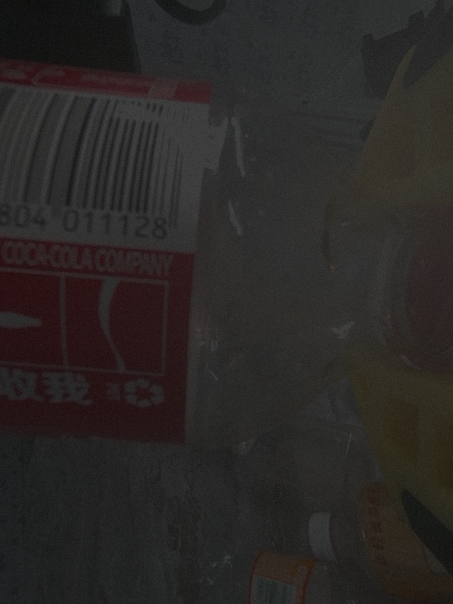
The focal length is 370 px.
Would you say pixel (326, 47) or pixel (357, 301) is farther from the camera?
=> pixel (326, 47)
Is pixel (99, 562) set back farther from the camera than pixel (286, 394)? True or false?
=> true
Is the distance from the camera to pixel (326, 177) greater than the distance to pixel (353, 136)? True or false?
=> false
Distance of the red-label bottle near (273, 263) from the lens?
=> about 2.2 in
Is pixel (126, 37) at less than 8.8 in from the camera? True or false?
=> true
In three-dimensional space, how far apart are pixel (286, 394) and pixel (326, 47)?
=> about 31.9 in
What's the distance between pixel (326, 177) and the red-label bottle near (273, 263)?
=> about 0.7 in
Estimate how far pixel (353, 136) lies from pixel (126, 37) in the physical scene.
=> about 21.7 in
